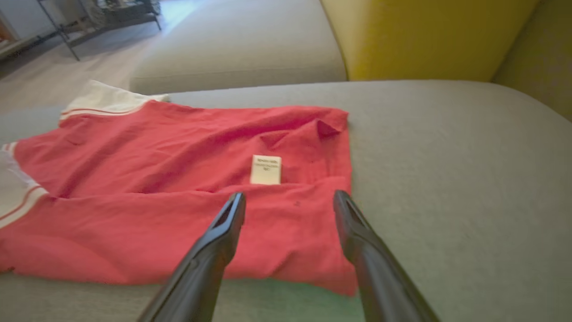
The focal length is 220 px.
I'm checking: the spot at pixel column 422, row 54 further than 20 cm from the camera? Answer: yes
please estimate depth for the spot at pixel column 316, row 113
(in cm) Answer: around 24.7 cm
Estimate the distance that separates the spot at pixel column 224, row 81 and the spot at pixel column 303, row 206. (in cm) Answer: around 45.2 cm
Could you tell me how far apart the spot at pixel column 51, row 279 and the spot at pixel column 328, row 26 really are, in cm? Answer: around 73.9 cm
